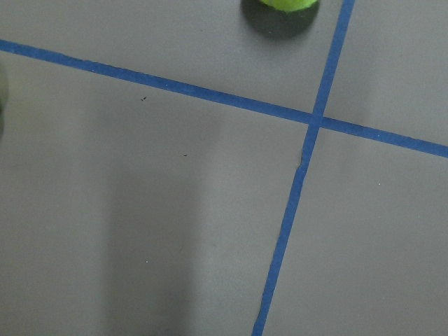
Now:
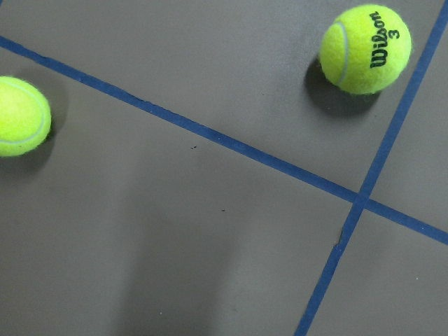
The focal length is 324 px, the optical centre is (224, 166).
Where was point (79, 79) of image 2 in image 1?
[12, 50]
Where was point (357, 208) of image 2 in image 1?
[313, 128]
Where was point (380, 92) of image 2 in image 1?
[318, 5]
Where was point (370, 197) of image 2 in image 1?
[324, 114]
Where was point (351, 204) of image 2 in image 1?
[307, 125]
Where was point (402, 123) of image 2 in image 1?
[345, 34]
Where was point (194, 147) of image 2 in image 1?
[144, 98]
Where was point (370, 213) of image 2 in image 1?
[326, 131]
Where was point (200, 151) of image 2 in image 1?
[150, 101]
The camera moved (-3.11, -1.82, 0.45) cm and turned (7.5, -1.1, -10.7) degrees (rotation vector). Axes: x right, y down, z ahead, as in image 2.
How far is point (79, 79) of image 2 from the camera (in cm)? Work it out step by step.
Match in image 1: (12, 50)
Lens distortion: small
Corrected for the turn = (12, 50) rotated by (-7.5, 1.1, 10.7) degrees = (50, 63)
Parallax in x = 50 − 79 = -29 px
Pixels from centre = 50 − 224 = -174 px
Depth = (focal length × move right − pixels from centre × move ahead) / parallax = (324 × (-3.11) − (-174) × 0.45) / (-29) = (-1007.64 − (-78.3)) / (-29) = -929.34 / (-29) = 32.0 cm
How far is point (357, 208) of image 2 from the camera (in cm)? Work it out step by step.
Match in image 1: (313, 128)
Lens distortion: small
Corrected for the turn = (313, 128) rotated by (-7.5, 1.1, 10.7) degrees = (321, 188)
Parallax in x = 321 − 357 = -36 px
Pixels from centre = 321 − 224 = 97 px
Depth = (focal length × move right − pixels from centre × move ahead) / parallax = (324 × (-3.11) − 97 × 0.45) / (-36) = (-1007.64 − 43.65) / (-36) = -1051.29 / (-36) = 29.2 cm
